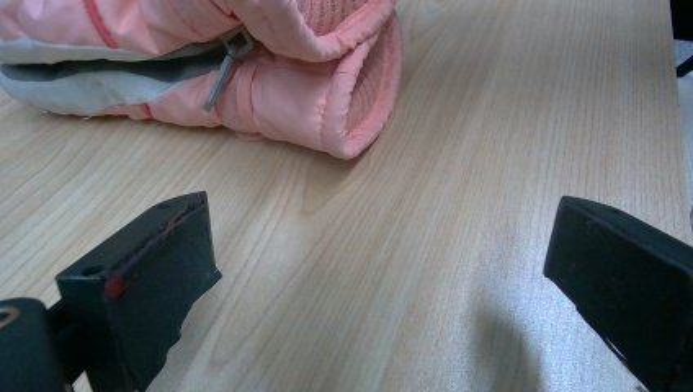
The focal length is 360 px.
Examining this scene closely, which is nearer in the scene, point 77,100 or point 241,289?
point 241,289

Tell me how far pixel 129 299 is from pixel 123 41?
0.116 m

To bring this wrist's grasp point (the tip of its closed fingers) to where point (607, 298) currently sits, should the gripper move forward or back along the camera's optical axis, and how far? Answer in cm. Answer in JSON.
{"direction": "back", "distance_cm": 4.1}

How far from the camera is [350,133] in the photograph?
14.6 cm

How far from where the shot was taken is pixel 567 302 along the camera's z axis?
0.110 metres

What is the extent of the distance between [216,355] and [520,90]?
0.171 meters

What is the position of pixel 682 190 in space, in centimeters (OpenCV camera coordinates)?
(12.5, -0.2, 13.1)

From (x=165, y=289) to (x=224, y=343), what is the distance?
47mm

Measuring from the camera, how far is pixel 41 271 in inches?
5.15

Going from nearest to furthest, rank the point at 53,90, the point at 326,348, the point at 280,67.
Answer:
1. the point at 326,348
2. the point at 280,67
3. the point at 53,90

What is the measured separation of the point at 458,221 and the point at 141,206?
126 mm

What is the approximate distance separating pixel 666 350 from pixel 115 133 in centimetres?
21.3

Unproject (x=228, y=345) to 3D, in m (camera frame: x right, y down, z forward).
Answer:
(-0.037, 0.046, 0.110)

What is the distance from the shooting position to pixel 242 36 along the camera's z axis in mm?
134

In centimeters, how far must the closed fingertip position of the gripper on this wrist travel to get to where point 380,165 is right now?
4.1

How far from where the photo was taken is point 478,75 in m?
0.180

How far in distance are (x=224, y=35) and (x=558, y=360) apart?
153 mm

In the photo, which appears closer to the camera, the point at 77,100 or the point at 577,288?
the point at 577,288

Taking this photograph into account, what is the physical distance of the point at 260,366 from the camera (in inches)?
4.16

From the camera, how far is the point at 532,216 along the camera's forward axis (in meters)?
0.129

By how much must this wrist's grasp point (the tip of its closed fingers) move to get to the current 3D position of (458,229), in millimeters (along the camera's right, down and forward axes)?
(31, 5, 15)

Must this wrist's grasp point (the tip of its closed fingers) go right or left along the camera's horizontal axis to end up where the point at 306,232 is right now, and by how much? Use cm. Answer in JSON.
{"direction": "left", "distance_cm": 2.4}

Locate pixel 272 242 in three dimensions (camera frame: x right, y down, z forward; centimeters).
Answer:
(-2.7, 1.7, 13.1)

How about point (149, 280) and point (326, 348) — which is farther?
point (326, 348)

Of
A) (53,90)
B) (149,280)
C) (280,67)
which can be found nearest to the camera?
(149,280)

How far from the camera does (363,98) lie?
14.7 cm

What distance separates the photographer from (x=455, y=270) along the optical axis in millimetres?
119
